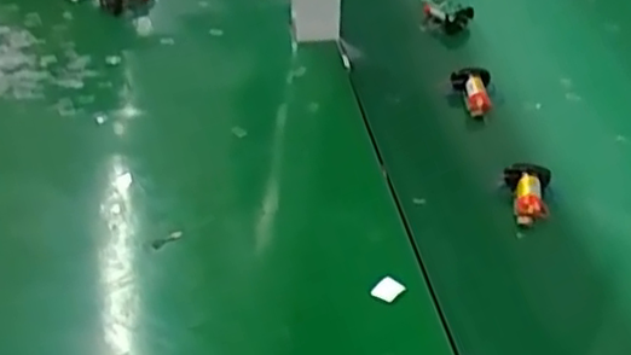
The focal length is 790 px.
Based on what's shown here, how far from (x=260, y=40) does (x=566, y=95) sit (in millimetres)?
279

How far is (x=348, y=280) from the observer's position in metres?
0.516

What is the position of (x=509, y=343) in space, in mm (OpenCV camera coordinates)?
(120, 103, 491)

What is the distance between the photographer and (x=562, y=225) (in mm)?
575

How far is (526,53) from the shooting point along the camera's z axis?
741mm

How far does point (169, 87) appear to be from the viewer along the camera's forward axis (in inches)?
26.47

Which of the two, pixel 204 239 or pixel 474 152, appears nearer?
pixel 204 239

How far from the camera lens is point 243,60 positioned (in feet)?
2.354

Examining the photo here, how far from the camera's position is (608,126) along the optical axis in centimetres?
67.4

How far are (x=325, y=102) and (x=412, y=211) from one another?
151 millimetres

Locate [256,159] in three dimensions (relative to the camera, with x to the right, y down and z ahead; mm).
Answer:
(-45, -13, 604)

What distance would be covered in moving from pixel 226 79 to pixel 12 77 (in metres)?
0.181

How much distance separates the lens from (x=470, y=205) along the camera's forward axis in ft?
1.964

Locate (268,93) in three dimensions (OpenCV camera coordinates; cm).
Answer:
(-4.0, -7.1, 67.4)

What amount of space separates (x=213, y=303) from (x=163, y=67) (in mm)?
288

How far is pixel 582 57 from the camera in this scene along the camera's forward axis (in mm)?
747

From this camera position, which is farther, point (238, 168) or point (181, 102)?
point (181, 102)

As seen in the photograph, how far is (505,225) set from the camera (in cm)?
57.9

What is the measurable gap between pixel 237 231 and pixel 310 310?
0.274ft

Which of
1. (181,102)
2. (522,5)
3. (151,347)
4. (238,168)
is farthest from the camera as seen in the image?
(522,5)

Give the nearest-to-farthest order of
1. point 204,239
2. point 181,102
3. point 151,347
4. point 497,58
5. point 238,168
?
point 151,347, point 204,239, point 238,168, point 181,102, point 497,58

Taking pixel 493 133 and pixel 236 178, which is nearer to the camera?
pixel 236 178

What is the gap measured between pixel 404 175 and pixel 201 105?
0.581 feet
